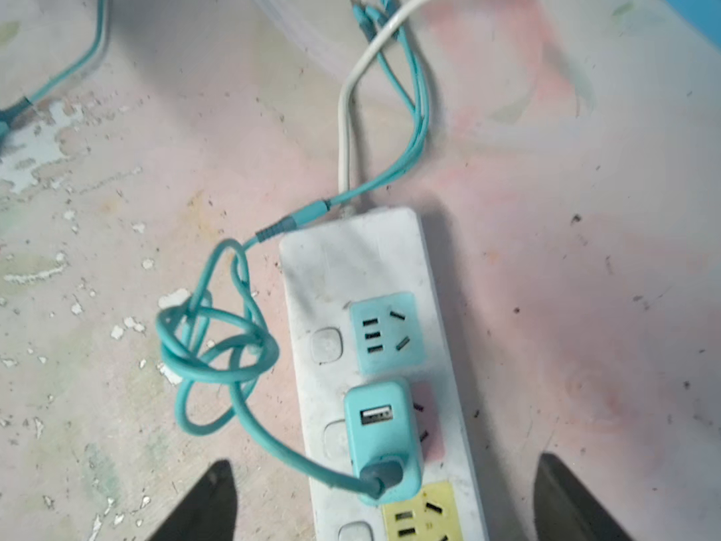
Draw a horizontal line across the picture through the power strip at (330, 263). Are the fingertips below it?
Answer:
Yes.
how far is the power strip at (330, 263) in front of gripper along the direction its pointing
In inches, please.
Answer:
5.6 in.
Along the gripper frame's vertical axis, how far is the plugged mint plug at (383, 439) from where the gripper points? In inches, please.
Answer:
Down 2.4 in.
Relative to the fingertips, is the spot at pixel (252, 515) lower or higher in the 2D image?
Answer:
Lower.
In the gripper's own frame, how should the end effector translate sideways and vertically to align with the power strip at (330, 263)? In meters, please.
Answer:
Left 0.025 m and down 0.038 m.
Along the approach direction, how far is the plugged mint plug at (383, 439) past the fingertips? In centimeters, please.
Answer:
5.8 cm.
